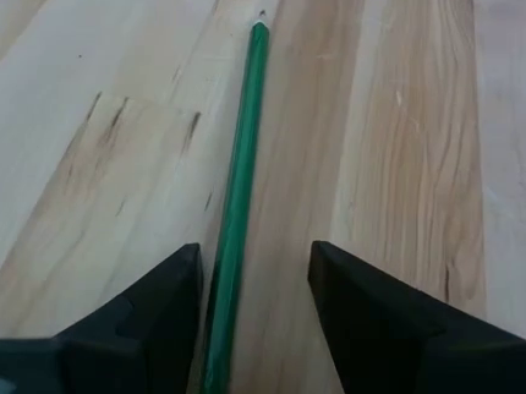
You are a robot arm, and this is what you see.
| the green pencil at column 228, row 271 distance from lens (centimeters) | 10.6 |
| pre-approach fingertip alignment for the green pencil at column 228, row 271 (centimeters; count left and up as positive) | 0.7, -0.1 |
